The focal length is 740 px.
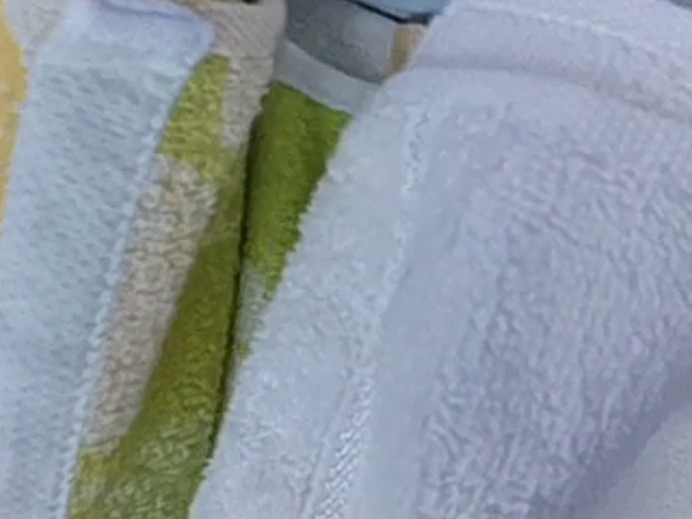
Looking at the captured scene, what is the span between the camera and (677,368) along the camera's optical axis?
82 millimetres

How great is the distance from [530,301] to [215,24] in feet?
0.175

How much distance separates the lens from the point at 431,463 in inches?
3.31

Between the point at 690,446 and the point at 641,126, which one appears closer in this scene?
the point at 641,126

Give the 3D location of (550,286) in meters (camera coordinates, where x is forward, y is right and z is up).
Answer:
(0.083, 0.024, -0.003)

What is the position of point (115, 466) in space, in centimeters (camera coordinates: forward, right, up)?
(11.8, -4.0, -3.5)

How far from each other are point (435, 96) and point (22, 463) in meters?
0.088

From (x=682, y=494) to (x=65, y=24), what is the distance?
0.128 meters

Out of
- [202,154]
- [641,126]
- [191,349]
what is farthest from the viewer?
[191,349]

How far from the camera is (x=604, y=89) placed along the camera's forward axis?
0.275 feet

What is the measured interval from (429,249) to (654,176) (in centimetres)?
2.9

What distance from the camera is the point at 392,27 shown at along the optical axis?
135mm

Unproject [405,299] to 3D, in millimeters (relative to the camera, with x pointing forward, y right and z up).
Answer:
(93, 8, -5)

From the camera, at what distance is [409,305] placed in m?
0.092

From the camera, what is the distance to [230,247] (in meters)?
0.125

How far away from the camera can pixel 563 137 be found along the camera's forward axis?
0.274ft

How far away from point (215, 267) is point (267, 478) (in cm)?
3.7

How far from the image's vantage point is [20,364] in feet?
0.348

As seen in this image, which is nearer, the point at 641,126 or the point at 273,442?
the point at 641,126

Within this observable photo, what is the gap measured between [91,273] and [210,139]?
2.6 centimetres

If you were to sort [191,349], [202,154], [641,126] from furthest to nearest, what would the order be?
1. [191,349]
2. [202,154]
3. [641,126]

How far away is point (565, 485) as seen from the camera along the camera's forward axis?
3.25 inches
